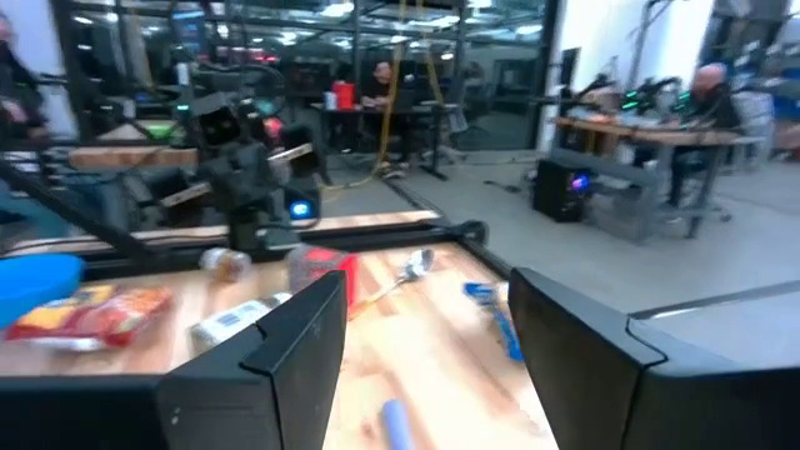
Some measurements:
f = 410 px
Prompt: ok so the packet seen at [95, 320] and the small bottle seen at [226, 263], which one is further away from the camera in this shot
Response: small bottle

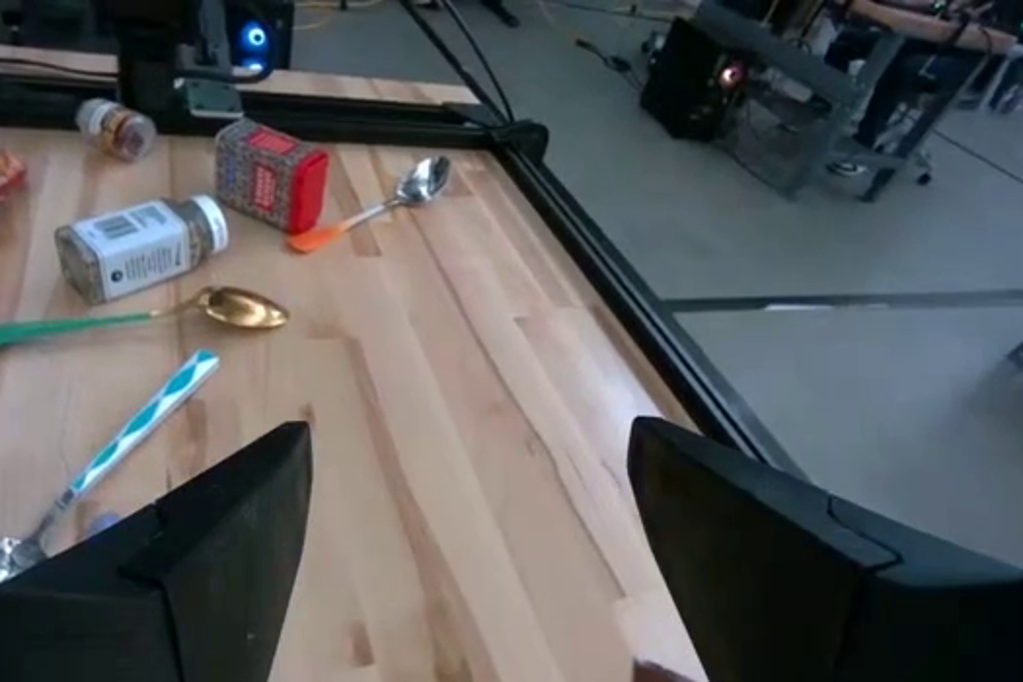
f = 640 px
Prompt: ok so the small bottle seen at [127, 250] and the spoon seen at [421, 184], which one is further away from the camera in this shot
Response: spoon

